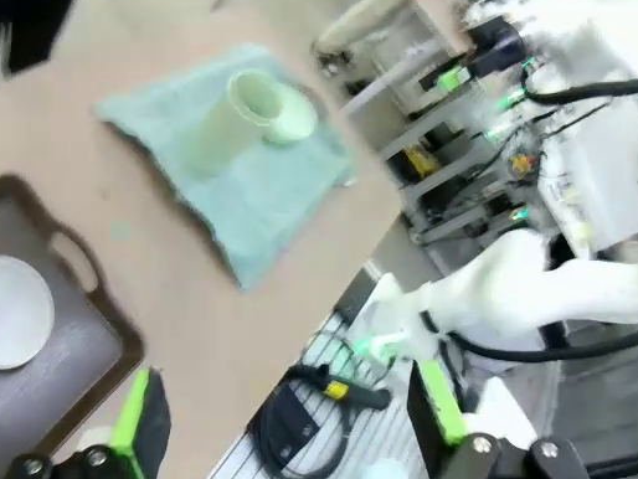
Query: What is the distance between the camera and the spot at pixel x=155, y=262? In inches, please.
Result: approximately 22.7 in
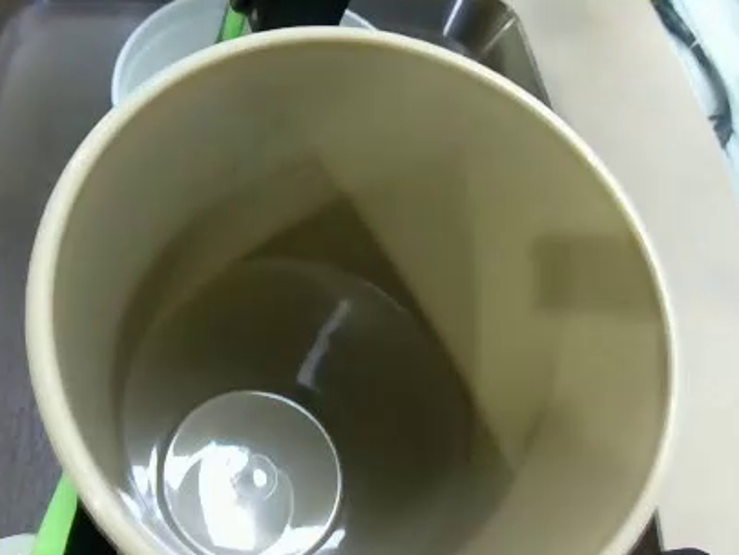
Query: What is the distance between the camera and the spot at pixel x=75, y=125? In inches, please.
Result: approximately 10.4 in
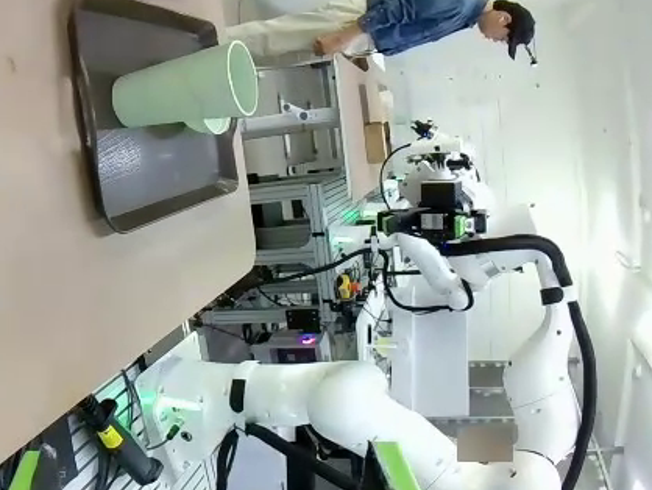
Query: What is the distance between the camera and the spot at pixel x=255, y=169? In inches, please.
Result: approximately 142.9 in
